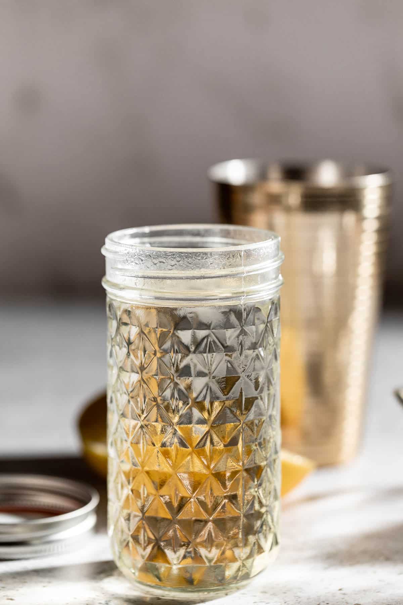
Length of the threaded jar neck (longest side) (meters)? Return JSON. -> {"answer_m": 0.067}
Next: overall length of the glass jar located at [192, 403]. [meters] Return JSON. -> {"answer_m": 0.140}
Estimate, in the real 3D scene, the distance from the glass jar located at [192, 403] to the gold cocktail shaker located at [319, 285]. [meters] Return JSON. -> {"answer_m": 0.164}
